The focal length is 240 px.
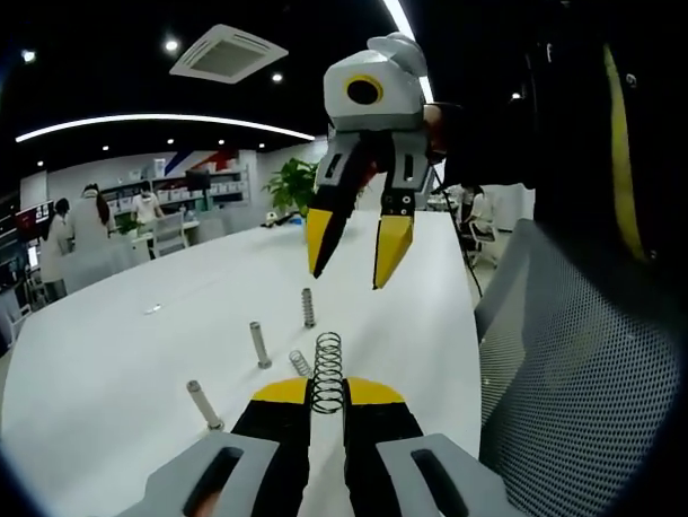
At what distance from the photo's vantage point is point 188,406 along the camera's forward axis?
0.570 feet

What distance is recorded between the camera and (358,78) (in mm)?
132

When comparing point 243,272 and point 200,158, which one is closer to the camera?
point 243,272

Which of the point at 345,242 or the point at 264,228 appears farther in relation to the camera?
the point at 264,228

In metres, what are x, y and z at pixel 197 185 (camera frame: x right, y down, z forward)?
(-2.687, -1.383, 3.681)

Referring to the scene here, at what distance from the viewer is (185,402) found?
0.178m

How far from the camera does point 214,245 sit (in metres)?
1.037

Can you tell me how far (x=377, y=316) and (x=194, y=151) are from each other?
6958 millimetres

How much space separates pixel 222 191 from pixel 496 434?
669.6cm

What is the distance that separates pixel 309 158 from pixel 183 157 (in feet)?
11.536

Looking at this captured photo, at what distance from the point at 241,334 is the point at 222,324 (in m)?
0.055

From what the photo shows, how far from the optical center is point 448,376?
0.218m

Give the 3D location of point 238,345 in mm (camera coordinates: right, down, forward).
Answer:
(-145, 120, 290)

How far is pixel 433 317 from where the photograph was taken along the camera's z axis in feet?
1.112

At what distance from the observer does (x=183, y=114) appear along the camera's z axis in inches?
111.99

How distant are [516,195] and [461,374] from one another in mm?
5392

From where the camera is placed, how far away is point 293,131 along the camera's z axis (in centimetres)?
539.8

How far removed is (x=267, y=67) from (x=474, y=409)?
3942mm

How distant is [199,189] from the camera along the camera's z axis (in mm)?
3705

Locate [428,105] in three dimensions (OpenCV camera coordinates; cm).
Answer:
(9.4, -16.8, 21.1)

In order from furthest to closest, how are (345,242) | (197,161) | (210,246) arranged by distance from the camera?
(197,161) > (210,246) > (345,242)

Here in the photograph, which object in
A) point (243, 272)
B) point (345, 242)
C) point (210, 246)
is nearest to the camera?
point (243, 272)

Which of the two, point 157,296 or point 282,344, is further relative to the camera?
point 157,296
